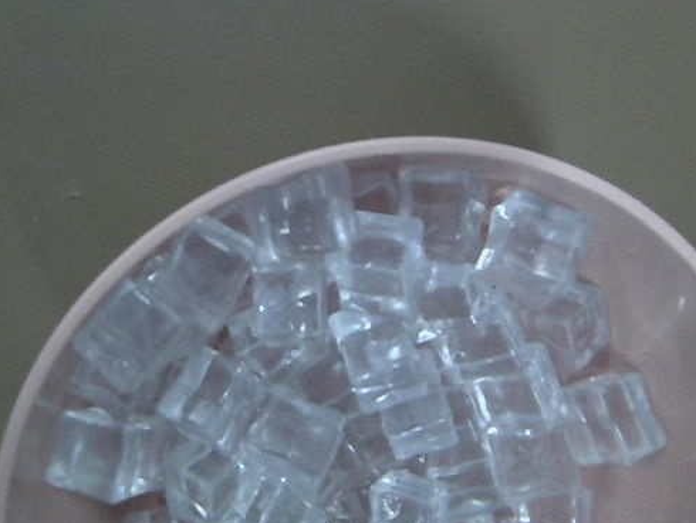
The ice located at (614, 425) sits 19.8 cm from the camera.
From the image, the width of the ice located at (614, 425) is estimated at 2.5 cm.
